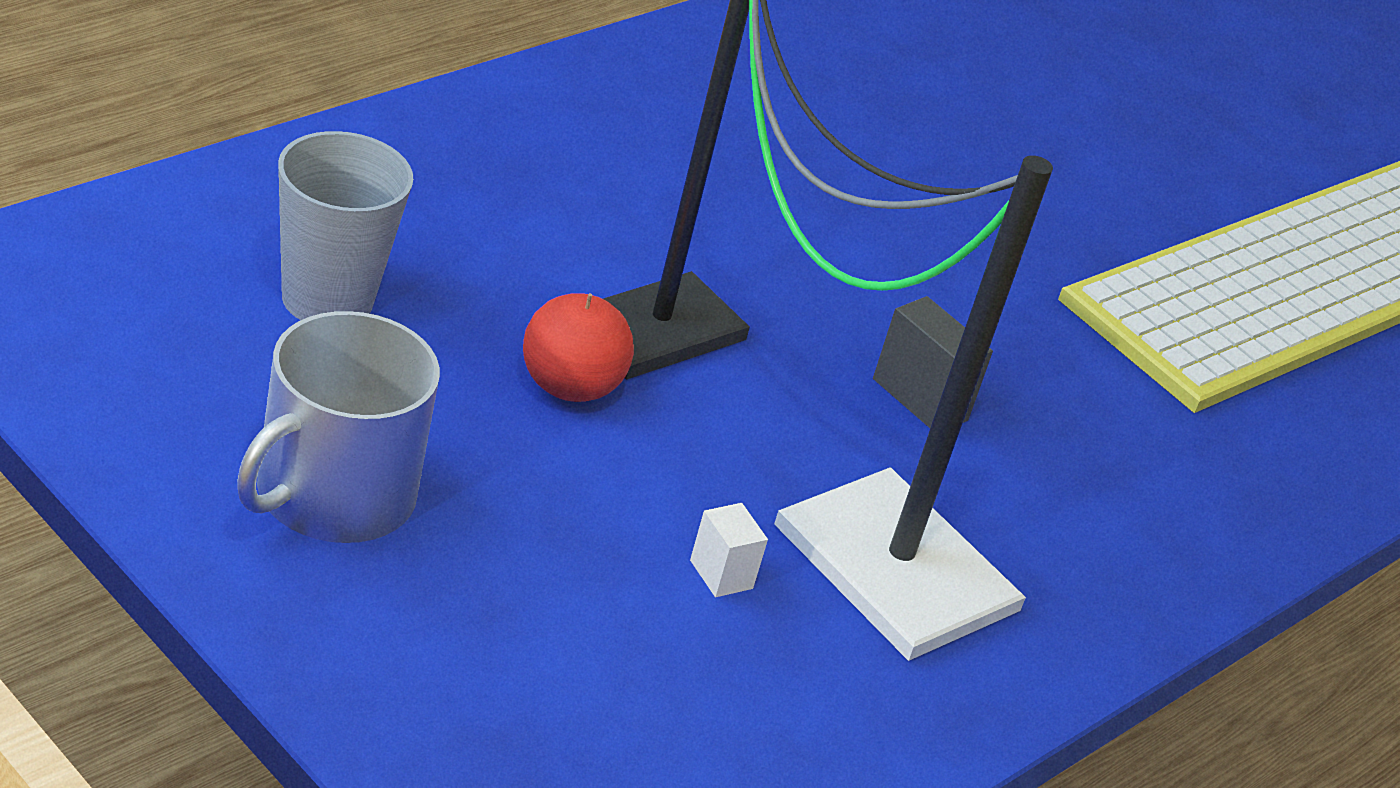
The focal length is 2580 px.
Question: How far are the block near (x=728, y=549) and the cup near (x=337, y=238) from each other? No need to be exact.
Answer: Close to 0.3 m.

Question: I need to know: is the spot at pixel (x=1323, y=400) nearer the camera than the block near (x=728, y=549) is? Answer yes or no.
Answer: no

Question: How much is the distance from the spot at pixel (x=116, y=751) to the spot at pixel (x=1325, y=220)? No need to be exact.
Answer: Around 1.0 m, point to point.

Question: What's the range from the camera to the cup near (x=337, y=238)? No need to be exact.
Answer: Depth: 1.5 m.

Question: Between the mug near (x=340, y=452) and the box near (x=921, y=357), which is at greater depth?
Answer: That's the box.

Question: Which lies at the greater depth: the spot at pixel (x=545, y=336) or the spot at pixel (x=1325, y=220)?
Answer: I think the spot at pixel (x=1325, y=220).

